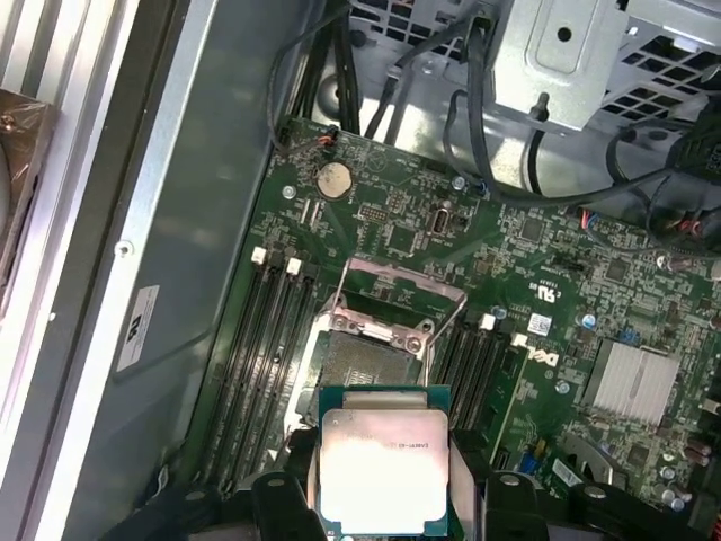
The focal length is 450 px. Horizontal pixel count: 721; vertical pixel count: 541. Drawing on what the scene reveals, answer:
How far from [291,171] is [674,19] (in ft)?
0.65

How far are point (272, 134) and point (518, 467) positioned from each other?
0.25m

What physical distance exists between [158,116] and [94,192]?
2.6 centimetres

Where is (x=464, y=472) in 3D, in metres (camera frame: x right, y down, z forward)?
(0.029, 0.054, 0.122)

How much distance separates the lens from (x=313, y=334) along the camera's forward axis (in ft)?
0.88

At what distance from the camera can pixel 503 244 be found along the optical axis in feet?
0.89

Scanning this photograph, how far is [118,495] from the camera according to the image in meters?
0.20

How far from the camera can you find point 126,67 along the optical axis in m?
0.11

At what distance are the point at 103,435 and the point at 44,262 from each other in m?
0.19

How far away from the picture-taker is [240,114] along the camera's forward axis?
0.19m

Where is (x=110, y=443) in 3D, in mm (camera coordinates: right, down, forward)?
(-94, 63, 166)

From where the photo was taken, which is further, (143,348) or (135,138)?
(143,348)

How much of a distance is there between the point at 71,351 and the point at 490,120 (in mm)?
257

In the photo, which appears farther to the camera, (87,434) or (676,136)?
(676,136)

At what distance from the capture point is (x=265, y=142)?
251 mm

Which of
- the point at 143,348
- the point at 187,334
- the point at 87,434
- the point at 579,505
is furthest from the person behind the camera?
the point at 187,334

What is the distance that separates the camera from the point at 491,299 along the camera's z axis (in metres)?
0.27

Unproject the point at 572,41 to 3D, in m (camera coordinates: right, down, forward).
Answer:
(0.089, -0.098, 0.184)

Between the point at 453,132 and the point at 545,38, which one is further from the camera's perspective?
the point at 453,132

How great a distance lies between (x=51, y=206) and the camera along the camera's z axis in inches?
11.30

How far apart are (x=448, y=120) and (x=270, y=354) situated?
18.1cm

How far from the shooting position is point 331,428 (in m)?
0.14

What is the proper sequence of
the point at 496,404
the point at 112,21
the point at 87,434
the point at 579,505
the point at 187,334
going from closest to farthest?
1. the point at 579,505
2. the point at 87,434
3. the point at 187,334
4. the point at 496,404
5. the point at 112,21
